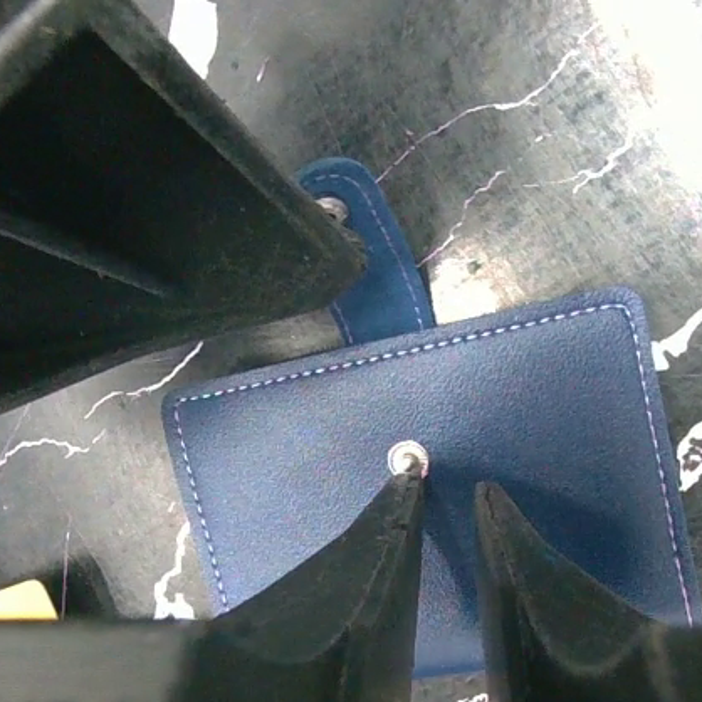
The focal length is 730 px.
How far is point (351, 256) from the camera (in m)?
0.13
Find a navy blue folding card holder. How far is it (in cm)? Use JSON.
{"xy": [519, 390], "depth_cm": 15.4}
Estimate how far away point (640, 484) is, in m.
0.15
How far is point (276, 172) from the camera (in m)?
0.10
